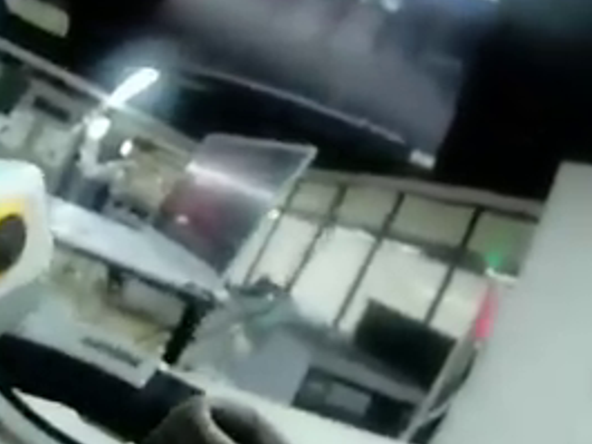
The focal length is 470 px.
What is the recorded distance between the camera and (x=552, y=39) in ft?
7.642

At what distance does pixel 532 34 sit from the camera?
2.405 m

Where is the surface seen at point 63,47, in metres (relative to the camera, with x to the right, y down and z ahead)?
(-2.589, -2.142, 4.810)

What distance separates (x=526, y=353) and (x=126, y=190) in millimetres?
4005

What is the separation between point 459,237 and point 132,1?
3.693 meters

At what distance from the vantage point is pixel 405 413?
2.729 meters

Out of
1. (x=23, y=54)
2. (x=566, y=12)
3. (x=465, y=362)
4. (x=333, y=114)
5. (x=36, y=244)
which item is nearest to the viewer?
(x=36, y=244)

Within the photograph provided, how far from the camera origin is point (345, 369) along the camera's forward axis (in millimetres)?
2350

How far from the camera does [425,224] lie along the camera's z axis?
445.4 cm

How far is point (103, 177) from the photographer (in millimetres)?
4744

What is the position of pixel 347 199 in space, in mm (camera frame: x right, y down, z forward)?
(570, -253, 5262)

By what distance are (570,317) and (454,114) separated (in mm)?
2551

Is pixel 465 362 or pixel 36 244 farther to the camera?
pixel 465 362

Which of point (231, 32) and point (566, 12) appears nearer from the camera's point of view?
point (231, 32)

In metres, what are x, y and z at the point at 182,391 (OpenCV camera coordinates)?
(-0.046, 0.069, 0.182)

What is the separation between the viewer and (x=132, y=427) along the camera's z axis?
0.560 ft

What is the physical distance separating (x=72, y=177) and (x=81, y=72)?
1.271m

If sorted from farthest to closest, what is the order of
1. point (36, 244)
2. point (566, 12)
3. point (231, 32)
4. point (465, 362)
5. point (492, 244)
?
point (492, 244) > point (465, 362) > point (566, 12) > point (231, 32) > point (36, 244)

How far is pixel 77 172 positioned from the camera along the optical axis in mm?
4957

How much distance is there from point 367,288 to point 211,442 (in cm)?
449.5

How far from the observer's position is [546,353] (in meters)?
2.602

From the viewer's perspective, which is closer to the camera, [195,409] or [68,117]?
[195,409]

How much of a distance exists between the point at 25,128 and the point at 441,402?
4.924 metres
